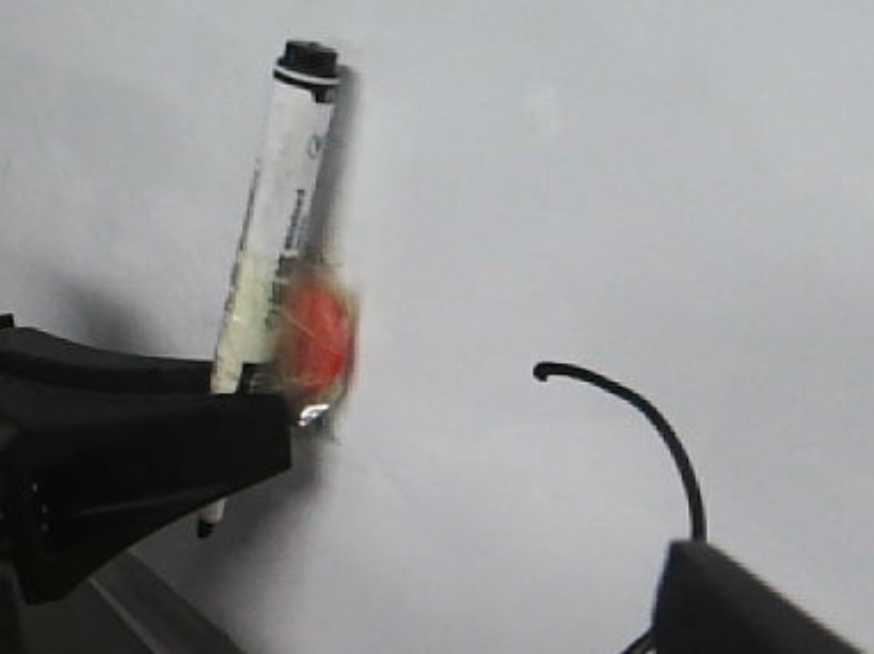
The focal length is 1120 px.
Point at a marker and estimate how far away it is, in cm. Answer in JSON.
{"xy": [307, 74], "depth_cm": 25.6}
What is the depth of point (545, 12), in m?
0.229
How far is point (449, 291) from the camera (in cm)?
26.4
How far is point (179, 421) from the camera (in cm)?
27.0
